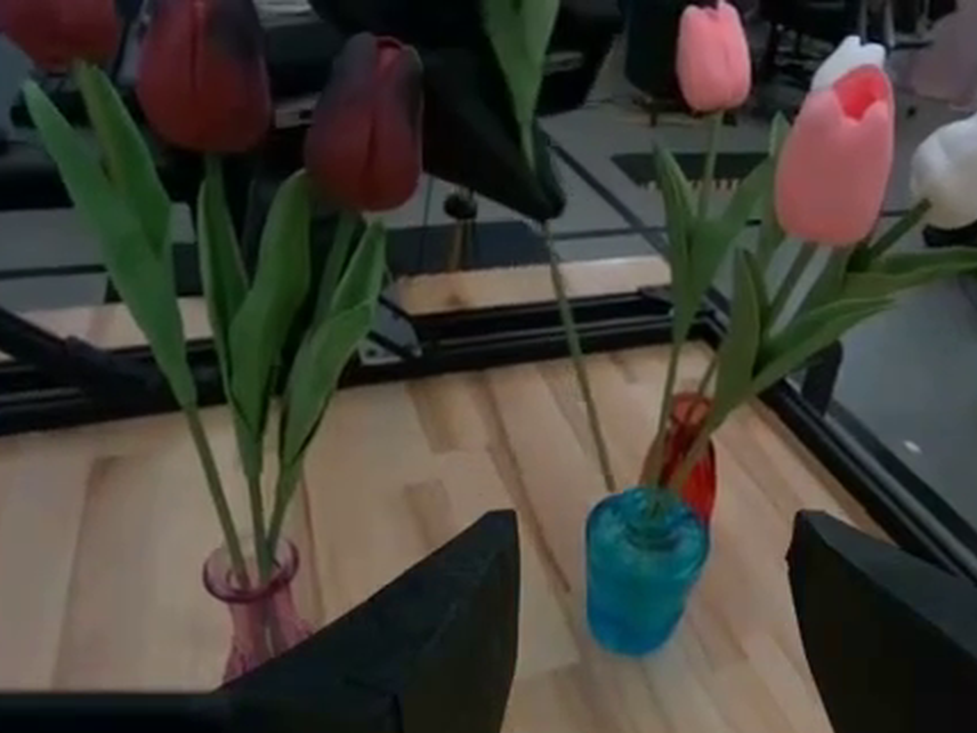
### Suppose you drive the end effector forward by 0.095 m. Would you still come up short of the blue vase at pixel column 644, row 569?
yes

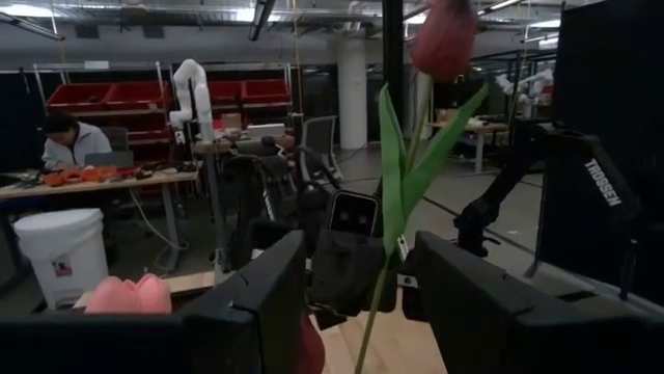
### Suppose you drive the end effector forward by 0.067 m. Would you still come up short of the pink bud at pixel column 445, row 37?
yes

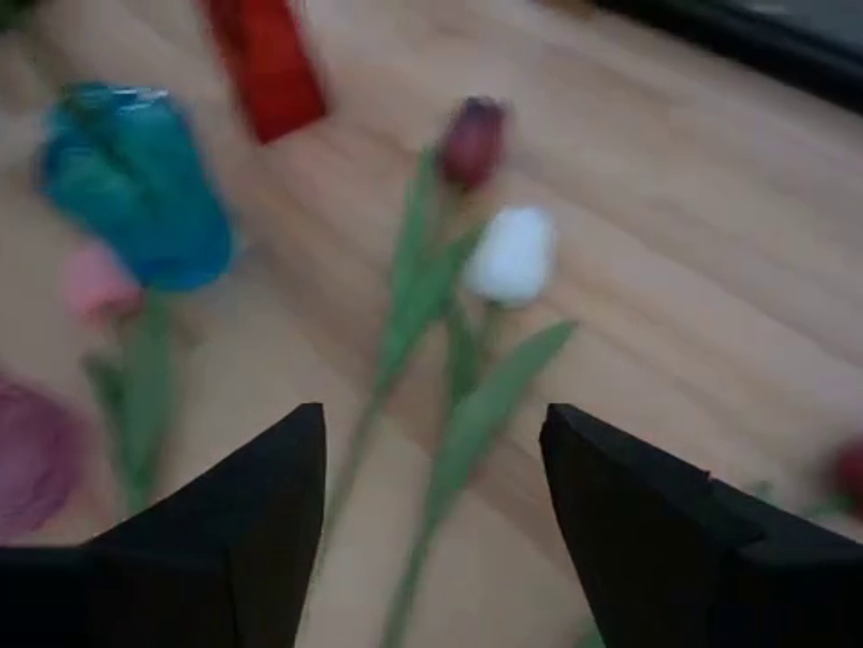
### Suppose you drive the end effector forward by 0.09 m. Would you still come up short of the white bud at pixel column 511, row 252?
yes

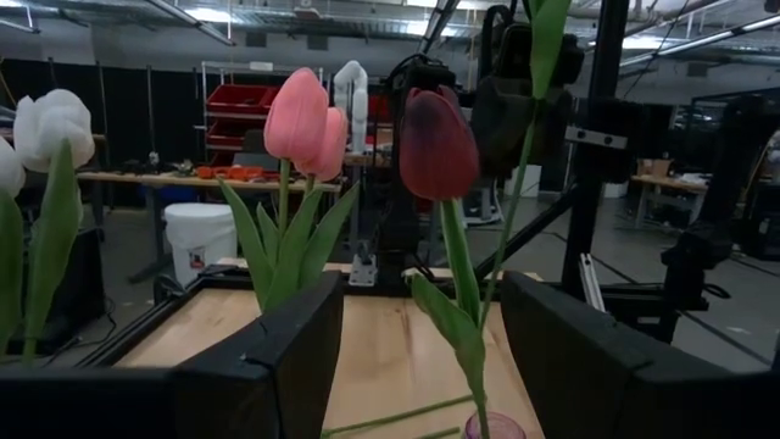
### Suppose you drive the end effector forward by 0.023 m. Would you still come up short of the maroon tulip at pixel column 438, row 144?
yes

